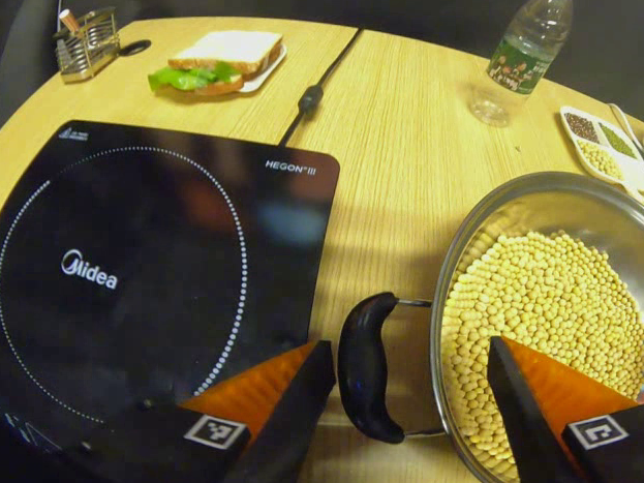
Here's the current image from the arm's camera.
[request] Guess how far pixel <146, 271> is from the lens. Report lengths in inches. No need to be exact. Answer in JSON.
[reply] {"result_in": 7}
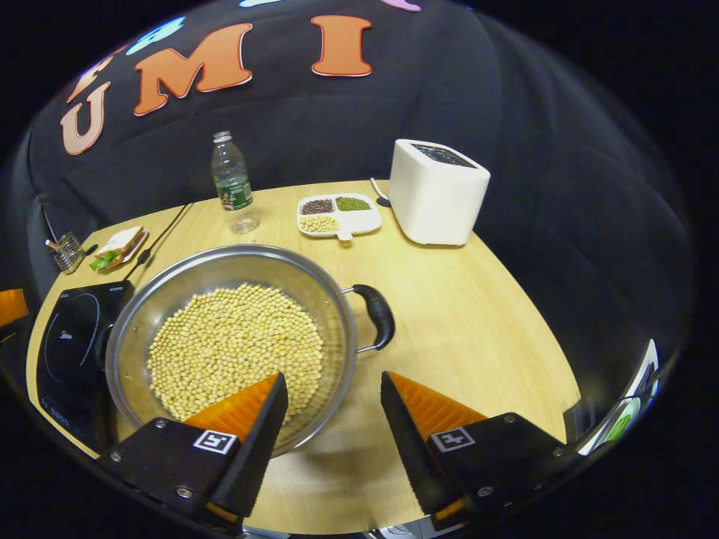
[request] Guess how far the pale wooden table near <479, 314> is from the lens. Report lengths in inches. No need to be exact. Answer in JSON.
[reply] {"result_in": 11}
